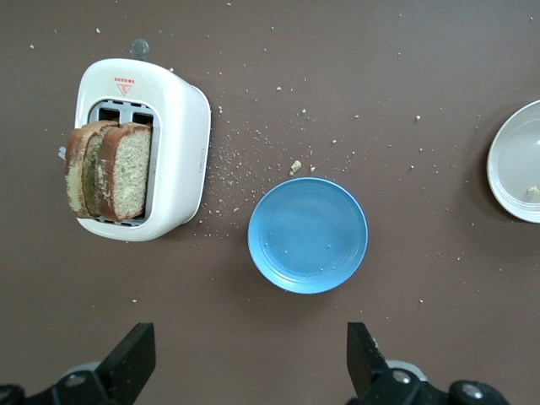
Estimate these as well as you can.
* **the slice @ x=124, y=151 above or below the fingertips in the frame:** above
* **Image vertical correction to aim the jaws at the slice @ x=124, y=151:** up
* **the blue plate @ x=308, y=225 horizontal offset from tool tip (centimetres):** 7.0 to the right
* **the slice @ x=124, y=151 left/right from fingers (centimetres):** 14.6 to the left
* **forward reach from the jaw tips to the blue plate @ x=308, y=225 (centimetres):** 39.3
